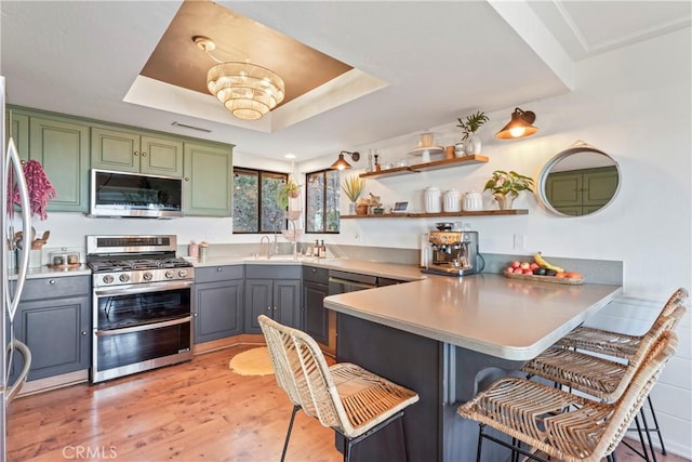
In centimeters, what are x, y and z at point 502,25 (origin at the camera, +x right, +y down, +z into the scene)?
(75, -98, 164)

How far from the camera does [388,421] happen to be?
130 cm

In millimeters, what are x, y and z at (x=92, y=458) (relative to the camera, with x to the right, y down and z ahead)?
(-1384, 1239, 1881)

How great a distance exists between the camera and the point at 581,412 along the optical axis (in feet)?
4.14

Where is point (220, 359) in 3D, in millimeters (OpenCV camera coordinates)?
(-1212, 1238, 3316)

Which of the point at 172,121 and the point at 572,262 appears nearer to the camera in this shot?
the point at 572,262

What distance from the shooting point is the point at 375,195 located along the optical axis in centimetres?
389

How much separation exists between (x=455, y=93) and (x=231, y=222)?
119 inches

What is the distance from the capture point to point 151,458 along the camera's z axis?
188 centimetres

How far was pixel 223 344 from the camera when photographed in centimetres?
361

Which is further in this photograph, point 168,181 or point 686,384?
point 168,181

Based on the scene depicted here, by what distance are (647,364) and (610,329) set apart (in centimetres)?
148

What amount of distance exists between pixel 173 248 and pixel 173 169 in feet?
2.79

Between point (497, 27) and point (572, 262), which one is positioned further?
point (572, 262)

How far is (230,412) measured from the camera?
2355 millimetres

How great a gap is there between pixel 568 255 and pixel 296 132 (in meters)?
2.58

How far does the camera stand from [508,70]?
2105 millimetres

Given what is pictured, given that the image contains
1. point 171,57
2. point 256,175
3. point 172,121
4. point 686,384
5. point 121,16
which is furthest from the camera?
point 256,175

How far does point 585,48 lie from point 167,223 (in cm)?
398

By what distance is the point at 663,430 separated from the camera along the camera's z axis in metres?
2.04

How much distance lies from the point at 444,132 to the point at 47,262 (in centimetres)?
378

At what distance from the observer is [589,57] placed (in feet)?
7.52

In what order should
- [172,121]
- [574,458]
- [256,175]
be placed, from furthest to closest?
1. [256,175]
2. [172,121]
3. [574,458]
